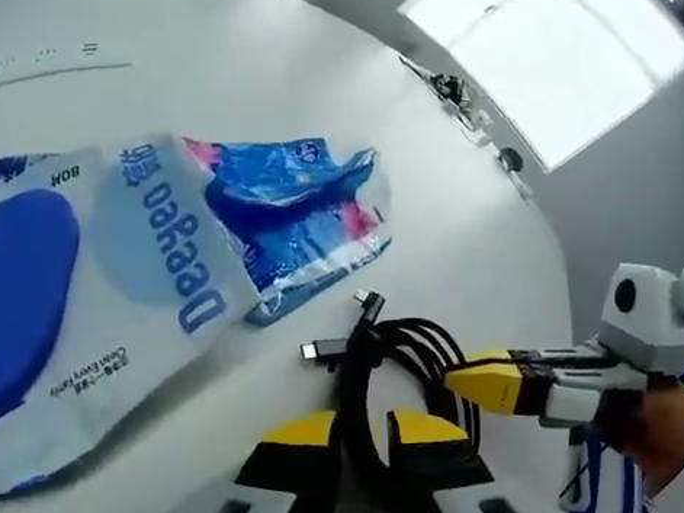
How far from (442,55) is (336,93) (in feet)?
6.669

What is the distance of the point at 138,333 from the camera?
0.255 feet

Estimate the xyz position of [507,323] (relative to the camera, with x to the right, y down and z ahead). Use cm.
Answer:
(18.9, 7.5, 30.8)

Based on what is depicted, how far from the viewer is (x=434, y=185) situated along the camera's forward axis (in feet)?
1.241

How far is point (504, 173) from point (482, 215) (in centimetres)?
69.5

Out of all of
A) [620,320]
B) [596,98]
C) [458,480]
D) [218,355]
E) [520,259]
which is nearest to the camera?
[458,480]

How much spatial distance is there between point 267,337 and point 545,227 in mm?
1317

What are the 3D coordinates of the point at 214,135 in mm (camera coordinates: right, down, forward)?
(-85, -80, 179)

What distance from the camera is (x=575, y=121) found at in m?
1.395

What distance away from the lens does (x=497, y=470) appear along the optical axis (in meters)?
0.171

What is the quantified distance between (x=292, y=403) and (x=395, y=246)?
15.2 cm

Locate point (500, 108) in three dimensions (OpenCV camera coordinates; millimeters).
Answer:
(1032, -1019, 1684)

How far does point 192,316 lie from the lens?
86 mm

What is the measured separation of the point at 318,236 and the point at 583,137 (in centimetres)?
210.1

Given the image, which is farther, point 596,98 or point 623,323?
point 596,98

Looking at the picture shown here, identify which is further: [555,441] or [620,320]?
[555,441]

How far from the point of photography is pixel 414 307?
21.3 cm

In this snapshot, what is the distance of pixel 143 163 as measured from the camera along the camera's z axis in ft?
0.333

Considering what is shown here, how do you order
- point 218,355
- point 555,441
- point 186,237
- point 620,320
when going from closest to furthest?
point 186,237 → point 218,355 → point 620,320 → point 555,441

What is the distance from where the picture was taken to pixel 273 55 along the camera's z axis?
306mm

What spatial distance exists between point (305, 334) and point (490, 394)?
0.108 meters

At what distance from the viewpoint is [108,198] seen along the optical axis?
3.57 inches
